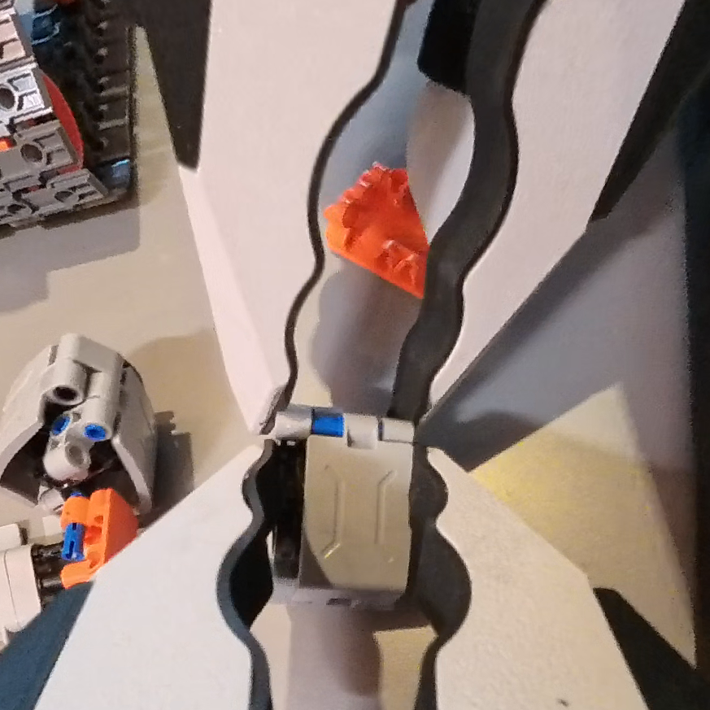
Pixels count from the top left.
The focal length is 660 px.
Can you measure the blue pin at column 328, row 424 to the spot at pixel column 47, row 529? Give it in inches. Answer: Estimated: 4.1 in.
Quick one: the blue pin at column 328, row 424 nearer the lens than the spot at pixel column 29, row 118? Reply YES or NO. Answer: YES.
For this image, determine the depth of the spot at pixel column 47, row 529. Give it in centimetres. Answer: About 18.8 cm from the camera.
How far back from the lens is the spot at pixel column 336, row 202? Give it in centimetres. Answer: The camera is 21.7 cm from the spot at pixel column 336, row 202.
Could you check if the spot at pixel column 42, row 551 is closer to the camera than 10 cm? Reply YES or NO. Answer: NO.
